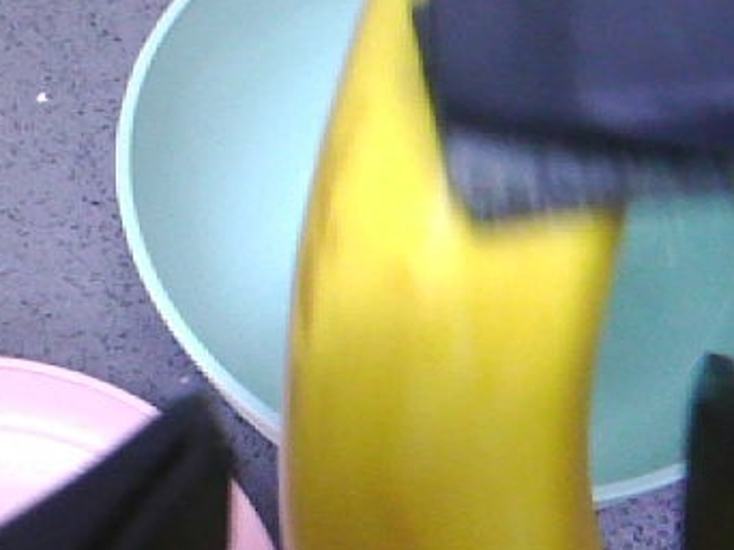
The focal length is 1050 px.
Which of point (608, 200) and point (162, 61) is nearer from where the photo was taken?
point (608, 200)

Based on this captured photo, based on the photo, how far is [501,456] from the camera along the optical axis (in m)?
0.115

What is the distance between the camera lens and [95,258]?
369 mm

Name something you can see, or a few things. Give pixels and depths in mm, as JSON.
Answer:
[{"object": "banana", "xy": [445, 331], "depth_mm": 113}]

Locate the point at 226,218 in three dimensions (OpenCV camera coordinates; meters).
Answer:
(-0.042, -0.017, 0.325)

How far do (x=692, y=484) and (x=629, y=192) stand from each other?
0.040 m

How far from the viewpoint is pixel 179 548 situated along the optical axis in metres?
0.106

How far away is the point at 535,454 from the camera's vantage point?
116mm

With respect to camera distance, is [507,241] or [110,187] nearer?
[507,241]

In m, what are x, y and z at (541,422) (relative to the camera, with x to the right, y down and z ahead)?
(0.019, 0.016, 0.115)

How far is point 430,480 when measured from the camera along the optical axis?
0.116 m

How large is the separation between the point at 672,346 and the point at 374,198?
0.215 m

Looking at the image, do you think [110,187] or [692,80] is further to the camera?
[110,187]

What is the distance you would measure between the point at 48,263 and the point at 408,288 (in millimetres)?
276

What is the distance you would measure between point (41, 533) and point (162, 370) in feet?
0.857

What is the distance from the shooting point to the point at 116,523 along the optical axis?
9.5 cm

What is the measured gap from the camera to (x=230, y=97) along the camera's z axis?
0.326 m

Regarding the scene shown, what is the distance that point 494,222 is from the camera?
0.358ft
